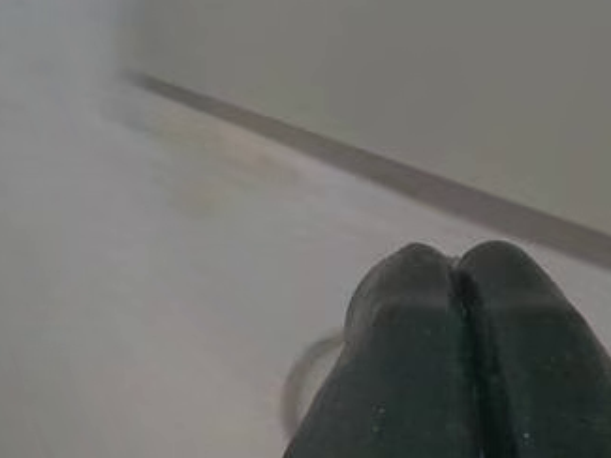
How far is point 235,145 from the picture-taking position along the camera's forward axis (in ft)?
0.97

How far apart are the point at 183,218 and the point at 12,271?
170mm

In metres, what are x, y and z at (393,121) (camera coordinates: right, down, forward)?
(0.028, -0.035, 0.243)

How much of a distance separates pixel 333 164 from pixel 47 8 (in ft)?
0.57

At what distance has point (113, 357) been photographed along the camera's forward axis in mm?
401

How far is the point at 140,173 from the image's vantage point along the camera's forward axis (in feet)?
1.13

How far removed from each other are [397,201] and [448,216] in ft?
0.07

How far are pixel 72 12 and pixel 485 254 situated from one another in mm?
301

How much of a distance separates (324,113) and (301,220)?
43 mm

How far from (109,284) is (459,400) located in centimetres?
33.8

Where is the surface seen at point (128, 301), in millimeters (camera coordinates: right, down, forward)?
(-84, 34, 377)

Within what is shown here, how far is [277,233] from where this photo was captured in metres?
0.29

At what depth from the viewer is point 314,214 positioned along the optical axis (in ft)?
0.91

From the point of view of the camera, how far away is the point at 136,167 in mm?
344

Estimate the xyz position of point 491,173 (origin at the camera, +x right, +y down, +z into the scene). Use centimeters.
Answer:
(5.5, -1.7, 22.4)

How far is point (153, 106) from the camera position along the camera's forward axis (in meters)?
0.33

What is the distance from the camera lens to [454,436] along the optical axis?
0.06m

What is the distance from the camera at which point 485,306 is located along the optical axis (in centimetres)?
7.5

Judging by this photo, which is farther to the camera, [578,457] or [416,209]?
[416,209]
